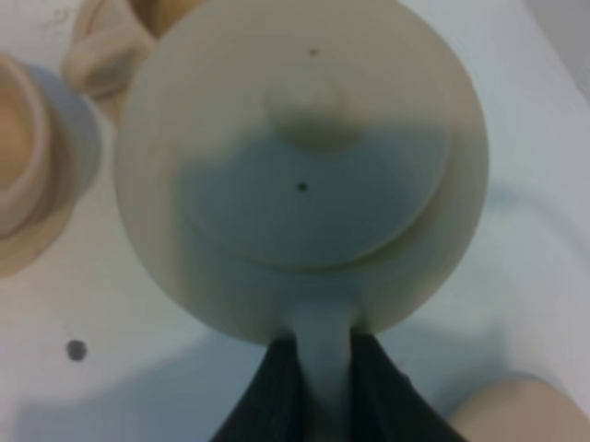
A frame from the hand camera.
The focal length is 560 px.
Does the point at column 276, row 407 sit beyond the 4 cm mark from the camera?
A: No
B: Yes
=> B
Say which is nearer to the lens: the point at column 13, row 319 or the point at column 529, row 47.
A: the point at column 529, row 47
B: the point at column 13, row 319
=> B
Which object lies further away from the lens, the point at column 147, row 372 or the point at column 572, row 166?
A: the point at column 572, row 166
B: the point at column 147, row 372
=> A
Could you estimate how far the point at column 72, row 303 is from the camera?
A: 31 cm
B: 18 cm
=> B
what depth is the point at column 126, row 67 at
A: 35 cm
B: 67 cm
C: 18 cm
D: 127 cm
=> C
